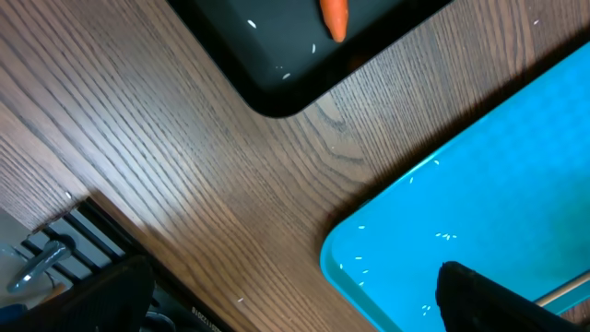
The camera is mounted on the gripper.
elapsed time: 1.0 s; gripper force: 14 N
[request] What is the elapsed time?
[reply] 1.0 s
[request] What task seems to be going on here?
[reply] Moving food between trays
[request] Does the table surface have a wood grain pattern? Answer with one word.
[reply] Yes
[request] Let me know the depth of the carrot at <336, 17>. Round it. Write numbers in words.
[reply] nineteen centimetres
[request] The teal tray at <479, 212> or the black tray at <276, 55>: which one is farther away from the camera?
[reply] the teal tray
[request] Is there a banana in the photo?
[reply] No, there isn't.
